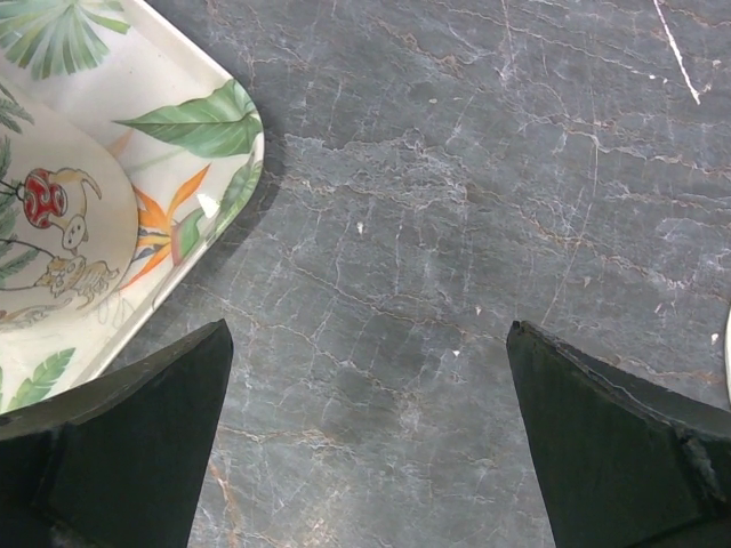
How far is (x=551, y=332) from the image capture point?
0.817 ft

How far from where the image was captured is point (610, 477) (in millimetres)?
86

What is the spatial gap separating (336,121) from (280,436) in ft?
0.53

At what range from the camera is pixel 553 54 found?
0.25 meters

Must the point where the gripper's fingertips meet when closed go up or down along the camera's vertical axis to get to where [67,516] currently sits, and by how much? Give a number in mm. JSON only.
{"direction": "down", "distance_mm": 18}

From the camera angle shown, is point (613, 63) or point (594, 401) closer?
point (594, 401)

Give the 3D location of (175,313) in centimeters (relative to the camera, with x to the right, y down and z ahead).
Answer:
(-9.6, 2.0, 25.0)

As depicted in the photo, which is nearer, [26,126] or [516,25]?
[26,126]

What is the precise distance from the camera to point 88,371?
0.24 m

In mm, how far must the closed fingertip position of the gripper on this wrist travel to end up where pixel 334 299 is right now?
102

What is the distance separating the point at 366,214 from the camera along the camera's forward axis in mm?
251

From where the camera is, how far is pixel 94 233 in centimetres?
20.2

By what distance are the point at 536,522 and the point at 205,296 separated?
0.20 metres

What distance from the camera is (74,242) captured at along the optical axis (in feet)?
0.62

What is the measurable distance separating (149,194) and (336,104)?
104mm

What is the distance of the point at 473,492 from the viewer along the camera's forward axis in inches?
9.75

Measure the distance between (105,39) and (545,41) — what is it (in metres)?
0.22

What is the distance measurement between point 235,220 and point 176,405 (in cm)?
15.4

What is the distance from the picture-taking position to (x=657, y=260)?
249 mm

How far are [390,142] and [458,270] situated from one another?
0.242 feet

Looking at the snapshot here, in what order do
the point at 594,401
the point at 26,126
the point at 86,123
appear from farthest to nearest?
the point at 86,123
the point at 26,126
the point at 594,401

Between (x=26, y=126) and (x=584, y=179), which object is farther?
(x=584, y=179)

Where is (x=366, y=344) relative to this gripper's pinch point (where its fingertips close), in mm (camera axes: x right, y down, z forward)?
(0, 18, 100)

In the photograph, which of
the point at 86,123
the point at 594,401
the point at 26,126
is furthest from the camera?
the point at 86,123

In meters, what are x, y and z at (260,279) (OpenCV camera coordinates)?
(-0.053, 0.003, 0.250)

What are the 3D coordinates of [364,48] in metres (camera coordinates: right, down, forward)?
(0.000, -0.115, 0.252)

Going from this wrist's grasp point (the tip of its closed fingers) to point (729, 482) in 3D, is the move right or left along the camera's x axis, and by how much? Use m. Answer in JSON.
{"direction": "right", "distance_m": 0.042}
